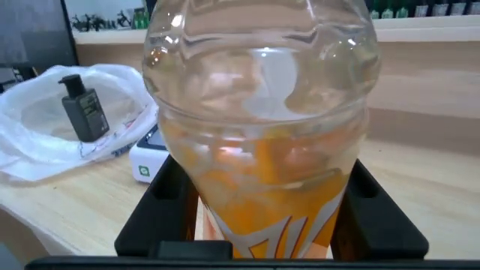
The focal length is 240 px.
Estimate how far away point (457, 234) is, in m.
0.28
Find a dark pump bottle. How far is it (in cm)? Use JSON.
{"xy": [82, 106], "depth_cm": 50.0}
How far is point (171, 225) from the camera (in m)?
0.07
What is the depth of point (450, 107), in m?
0.47
